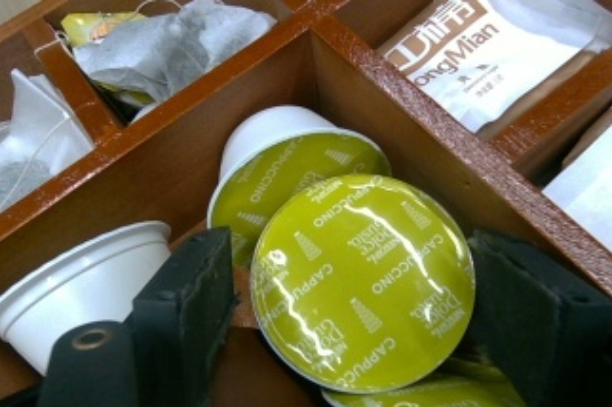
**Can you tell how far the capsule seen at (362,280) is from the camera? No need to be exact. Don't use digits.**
four inches

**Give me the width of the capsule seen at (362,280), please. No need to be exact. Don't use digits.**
two inches

